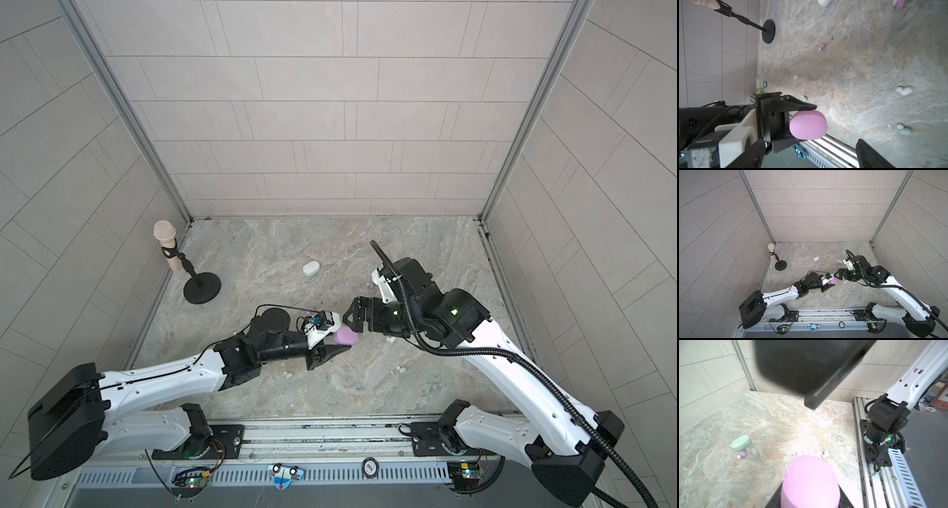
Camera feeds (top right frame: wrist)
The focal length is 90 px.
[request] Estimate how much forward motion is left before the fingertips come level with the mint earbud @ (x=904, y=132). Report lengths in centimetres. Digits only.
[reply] 9.6
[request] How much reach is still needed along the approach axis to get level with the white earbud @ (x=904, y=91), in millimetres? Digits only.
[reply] 133
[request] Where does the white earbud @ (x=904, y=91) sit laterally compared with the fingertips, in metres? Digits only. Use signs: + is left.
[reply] -0.220
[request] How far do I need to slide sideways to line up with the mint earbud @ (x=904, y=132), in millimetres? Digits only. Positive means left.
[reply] -225
